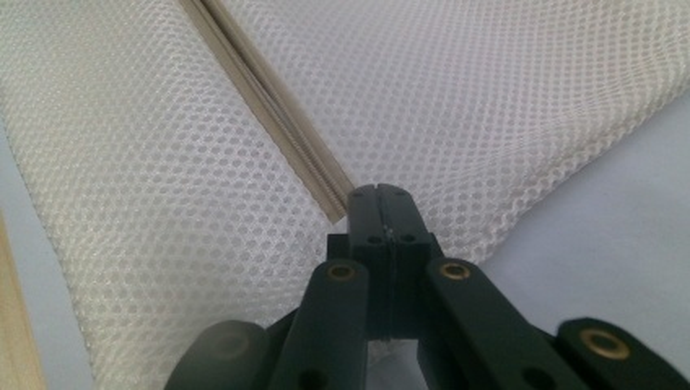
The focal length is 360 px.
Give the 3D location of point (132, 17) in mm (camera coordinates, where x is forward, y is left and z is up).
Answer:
(148, 89, 75)

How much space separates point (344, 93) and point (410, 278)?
7.4cm

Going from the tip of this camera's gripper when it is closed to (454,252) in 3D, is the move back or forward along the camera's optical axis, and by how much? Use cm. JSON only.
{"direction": "back", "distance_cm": 2.4}

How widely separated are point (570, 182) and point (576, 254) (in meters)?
0.03

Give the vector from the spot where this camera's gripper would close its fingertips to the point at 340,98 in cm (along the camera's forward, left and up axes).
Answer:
(0.9, 1.0, 4.0)

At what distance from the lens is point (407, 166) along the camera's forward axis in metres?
0.10

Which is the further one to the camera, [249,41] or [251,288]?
[249,41]

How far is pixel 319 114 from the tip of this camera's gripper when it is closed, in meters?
0.04

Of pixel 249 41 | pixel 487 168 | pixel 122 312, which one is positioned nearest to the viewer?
pixel 122 312

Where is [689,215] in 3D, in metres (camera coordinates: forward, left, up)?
(0.117, -0.115, -0.007)

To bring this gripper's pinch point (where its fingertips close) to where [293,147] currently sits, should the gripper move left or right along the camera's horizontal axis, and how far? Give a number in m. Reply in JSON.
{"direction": "left", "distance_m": 0.024}

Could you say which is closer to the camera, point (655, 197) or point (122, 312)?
point (122, 312)

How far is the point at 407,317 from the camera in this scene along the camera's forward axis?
0.07 meters

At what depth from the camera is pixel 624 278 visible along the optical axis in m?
0.11

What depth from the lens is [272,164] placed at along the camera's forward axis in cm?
10.0

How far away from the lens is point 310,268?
0.289ft

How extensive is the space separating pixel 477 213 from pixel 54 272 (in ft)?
0.47

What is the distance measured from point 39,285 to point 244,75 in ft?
0.33

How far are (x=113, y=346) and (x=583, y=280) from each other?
128mm

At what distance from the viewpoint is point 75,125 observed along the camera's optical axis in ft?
0.35

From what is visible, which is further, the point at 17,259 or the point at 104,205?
the point at 17,259

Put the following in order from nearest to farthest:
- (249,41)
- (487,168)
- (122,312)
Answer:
(122,312), (487,168), (249,41)

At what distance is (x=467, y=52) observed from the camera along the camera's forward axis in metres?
0.15

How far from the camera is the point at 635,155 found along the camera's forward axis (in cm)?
13.0

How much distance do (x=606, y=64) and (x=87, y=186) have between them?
0.18 m

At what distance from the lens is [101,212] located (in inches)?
3.59

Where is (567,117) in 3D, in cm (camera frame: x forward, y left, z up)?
(11.6, -7.3, 2.5)
